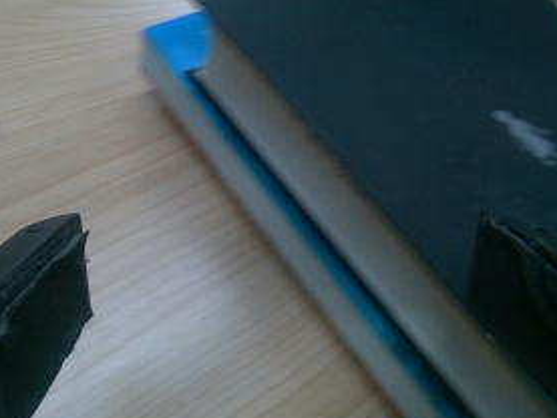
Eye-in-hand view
Say the depth of the black cover at [447, 95]. Approximately 15 centimetres.
Need depth of the spot at [403, 394] from the camera. Approximately 15 centimetres.
How far are the spot at [379, 328] and the spot at [529, 216] from each other? Approximately 6 centimetres.
Need the camera-distance difference: the spot at [198, 304] minus the spot at [529, 216]. Approximately 5 centimetres.
depth of the spot at [294, 139] Approximately 14 centimetres.
Under 35 centimetres from the camera, the spot at [379, 328]? Yep.
the depth at the spot at [151, 179]? Approximately 19 centimetres.
Distance of the spot at [63, 173] from camera < 12 centimetres? Nope.
